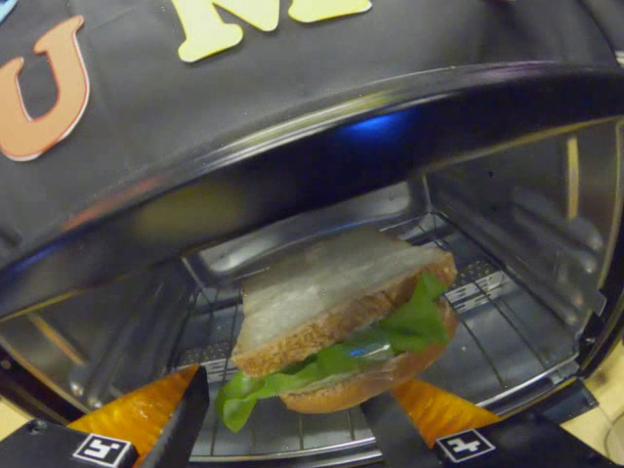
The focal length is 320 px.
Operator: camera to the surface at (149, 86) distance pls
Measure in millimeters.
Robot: 430
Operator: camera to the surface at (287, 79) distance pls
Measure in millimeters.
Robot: 465
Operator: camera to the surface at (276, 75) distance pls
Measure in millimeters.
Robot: 460
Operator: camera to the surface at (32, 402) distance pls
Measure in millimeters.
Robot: 83
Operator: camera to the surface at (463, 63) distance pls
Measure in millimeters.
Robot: 465
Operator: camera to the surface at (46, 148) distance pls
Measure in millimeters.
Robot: 439
